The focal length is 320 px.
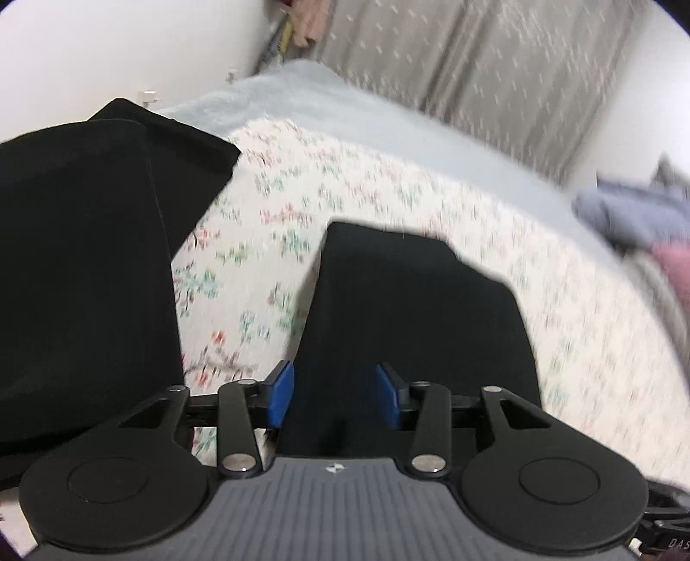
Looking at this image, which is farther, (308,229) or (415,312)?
(308,229)

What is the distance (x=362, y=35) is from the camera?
5.396ft

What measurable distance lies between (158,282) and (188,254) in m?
0.08

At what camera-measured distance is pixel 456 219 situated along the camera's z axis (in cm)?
45.4

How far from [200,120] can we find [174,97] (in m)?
1.14

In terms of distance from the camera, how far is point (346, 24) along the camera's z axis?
1607mm

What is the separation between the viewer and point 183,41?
3.304 ft

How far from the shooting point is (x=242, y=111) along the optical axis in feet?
1.75

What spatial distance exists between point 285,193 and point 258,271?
0.14 m

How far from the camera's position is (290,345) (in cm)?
21.9

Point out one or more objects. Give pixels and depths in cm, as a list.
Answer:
- floral bedspread (431, 203): 46.3 cm
- black pants (414, 319): 23.7 cm

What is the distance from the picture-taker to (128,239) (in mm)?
161

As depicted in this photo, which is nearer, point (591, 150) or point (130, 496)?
point (130, 496)

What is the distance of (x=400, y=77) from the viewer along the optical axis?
1803 millimetres

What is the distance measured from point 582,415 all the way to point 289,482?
1.186ft

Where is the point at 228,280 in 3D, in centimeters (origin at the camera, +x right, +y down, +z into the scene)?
(-8.3, -1.1, 23.9)

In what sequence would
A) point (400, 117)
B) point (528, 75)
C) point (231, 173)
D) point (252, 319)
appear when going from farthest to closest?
point (528, 75) > point (400, 117) > point (231, 173) > point (252, 319)

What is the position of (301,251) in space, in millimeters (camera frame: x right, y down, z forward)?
(-32, -40, 291)
